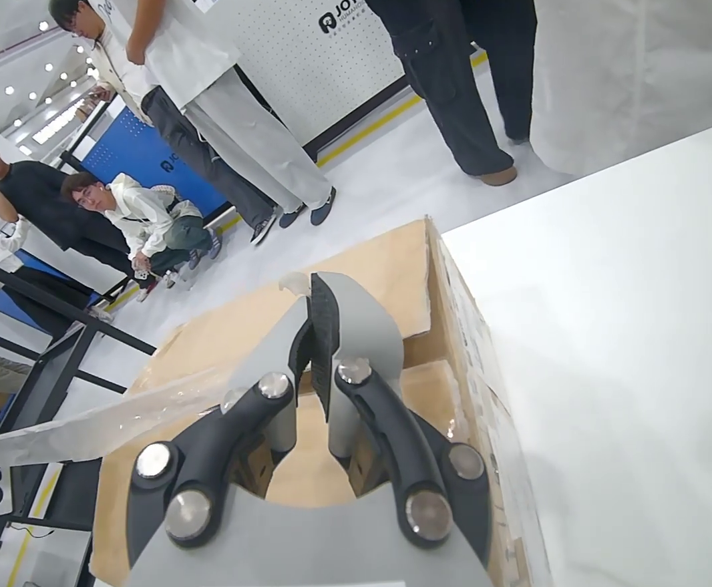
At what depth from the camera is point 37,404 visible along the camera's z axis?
1.866 feet

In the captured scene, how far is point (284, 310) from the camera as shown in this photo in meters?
0.261

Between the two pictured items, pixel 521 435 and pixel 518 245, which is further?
pixel 518 245

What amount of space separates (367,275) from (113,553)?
0.905ft

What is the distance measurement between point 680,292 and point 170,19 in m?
1.634

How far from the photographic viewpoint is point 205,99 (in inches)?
51.01

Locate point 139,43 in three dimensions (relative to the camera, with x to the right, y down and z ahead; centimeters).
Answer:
(-83.4, -96.5, 107.6)

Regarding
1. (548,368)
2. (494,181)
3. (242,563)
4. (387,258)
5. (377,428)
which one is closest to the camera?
(242,563)

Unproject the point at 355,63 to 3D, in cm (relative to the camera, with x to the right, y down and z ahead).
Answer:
(0.1, -145.4, 194.9)

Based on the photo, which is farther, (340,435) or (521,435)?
(521,435)

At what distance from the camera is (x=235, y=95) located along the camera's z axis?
133.1cm

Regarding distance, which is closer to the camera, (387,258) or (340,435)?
(340,435)

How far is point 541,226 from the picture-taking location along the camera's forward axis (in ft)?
1.237

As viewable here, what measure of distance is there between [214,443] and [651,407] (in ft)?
1.025

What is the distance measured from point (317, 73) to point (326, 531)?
7.830 ft

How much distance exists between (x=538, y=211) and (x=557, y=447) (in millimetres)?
256

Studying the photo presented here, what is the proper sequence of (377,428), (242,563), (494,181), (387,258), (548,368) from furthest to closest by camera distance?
1. (494,181)
2. (548,368)
3. (387,258)
4. (377,428)
5. (242,563)

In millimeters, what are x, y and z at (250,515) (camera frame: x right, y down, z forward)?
(-19, 40, 57)

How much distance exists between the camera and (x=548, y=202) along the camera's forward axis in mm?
389

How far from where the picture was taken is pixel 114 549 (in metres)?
0.220

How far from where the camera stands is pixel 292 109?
81.72 inches

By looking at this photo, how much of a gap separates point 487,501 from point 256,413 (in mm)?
52

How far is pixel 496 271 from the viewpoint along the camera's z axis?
1.235ft
